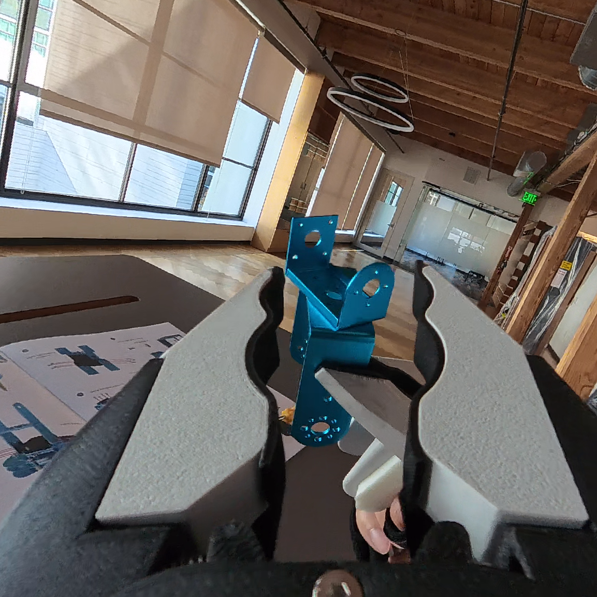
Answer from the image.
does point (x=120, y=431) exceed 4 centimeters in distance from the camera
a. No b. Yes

b. Yes

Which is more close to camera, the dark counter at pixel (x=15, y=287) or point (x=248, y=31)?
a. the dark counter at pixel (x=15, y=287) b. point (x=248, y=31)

a. the dark counter at pixel (x=15, y=287)

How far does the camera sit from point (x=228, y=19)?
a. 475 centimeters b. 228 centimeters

a. 475 centimeters

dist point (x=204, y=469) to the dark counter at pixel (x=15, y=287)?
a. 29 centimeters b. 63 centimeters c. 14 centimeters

b. 63 centimeters

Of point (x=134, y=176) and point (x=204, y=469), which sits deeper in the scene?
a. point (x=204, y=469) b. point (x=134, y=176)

b. point (x=134, y=176)

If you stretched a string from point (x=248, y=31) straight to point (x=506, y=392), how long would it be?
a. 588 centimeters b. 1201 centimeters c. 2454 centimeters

a. 588 centimeters

